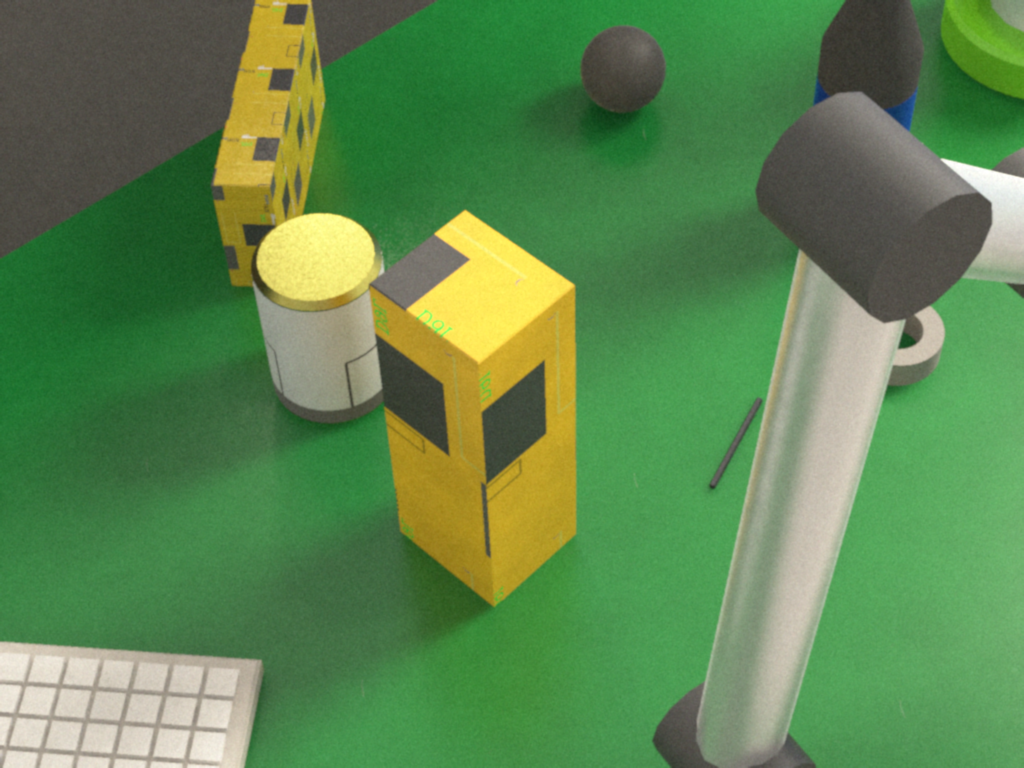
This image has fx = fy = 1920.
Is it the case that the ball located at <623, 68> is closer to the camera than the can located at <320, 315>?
No.
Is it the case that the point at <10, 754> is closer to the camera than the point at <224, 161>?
Yes.
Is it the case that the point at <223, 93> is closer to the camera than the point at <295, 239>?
No.
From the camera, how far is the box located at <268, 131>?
1166 millimetres.
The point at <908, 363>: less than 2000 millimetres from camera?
Yes.
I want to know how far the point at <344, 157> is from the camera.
1280 millimetres.
